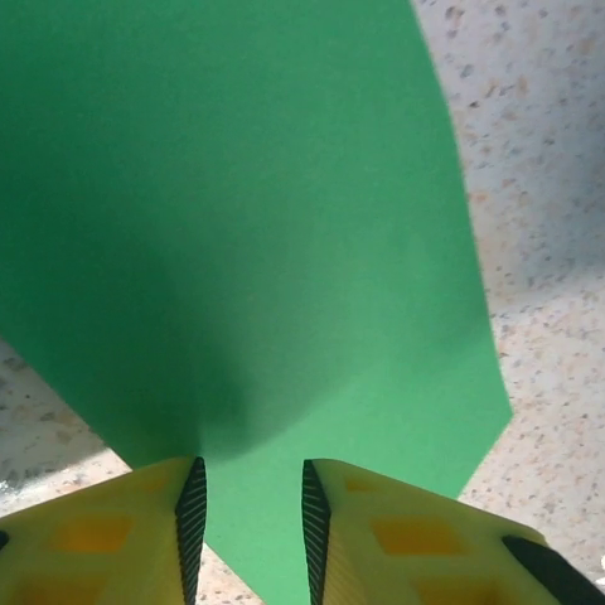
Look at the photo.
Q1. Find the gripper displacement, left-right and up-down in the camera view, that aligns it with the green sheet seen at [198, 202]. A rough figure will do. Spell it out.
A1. left: one centimetre, up: five centimetres

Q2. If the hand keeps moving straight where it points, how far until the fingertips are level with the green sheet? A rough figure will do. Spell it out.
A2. two centimetres

